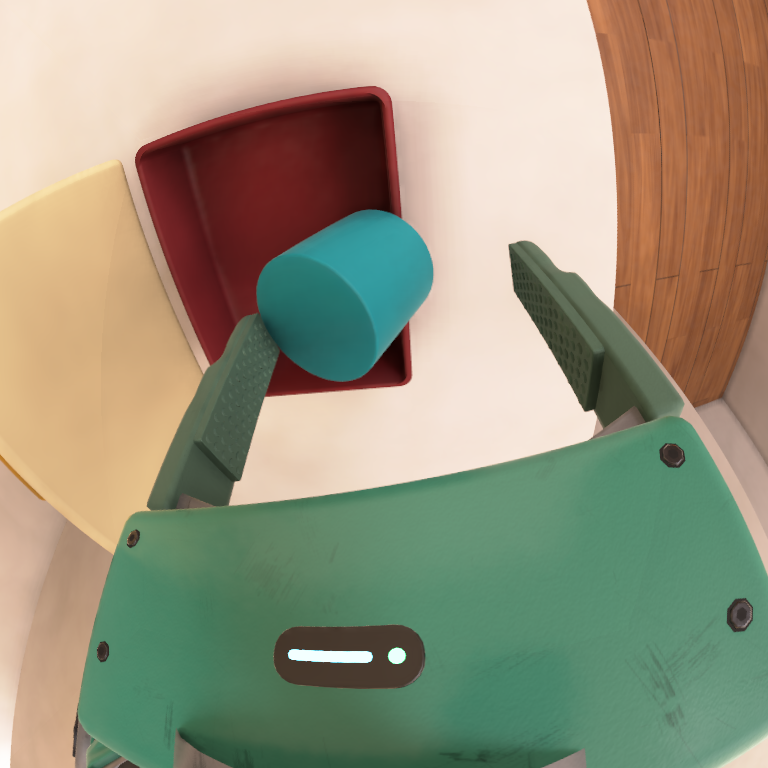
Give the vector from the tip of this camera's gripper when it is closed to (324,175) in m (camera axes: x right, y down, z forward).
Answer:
(-0.032, -0.078, 0.028)

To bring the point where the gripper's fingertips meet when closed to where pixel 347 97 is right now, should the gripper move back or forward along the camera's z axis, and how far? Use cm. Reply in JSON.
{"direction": "back", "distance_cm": 3.1}

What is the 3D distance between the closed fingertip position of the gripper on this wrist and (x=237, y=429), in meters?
0.08

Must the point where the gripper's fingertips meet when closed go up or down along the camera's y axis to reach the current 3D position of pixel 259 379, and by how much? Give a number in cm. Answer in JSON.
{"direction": "down", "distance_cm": 3.3}

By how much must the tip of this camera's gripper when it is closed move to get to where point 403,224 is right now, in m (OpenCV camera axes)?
(0.008, -0.033, 0.000)

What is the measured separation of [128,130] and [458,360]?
278 millimetres

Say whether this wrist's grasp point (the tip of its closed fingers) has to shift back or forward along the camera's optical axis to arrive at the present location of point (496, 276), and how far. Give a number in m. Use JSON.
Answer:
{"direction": "forward", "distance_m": 0.076}

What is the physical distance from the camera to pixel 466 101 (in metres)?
0.15

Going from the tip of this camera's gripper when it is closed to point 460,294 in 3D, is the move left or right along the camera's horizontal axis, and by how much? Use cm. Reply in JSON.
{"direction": "right", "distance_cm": 5.0}

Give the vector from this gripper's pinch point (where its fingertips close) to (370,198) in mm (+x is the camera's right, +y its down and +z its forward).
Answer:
(-8, -68, 38)

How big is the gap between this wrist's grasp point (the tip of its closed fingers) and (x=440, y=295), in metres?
0.10

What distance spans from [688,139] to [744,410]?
156.9 centimetres

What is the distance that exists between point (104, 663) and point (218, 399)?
83 millimetres

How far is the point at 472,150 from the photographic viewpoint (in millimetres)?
165

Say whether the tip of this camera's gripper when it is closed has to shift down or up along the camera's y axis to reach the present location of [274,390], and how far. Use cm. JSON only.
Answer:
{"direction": "down", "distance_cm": 3.8}

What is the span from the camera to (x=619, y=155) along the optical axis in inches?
31.39

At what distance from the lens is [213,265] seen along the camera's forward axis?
0.20m

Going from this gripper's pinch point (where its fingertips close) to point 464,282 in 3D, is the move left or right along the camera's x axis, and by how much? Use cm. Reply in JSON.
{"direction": "right", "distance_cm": 5.1}

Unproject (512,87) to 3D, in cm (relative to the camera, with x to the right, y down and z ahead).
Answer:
(6.9, -15.8, 13.8)

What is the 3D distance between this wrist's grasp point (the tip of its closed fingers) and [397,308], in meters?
0.01
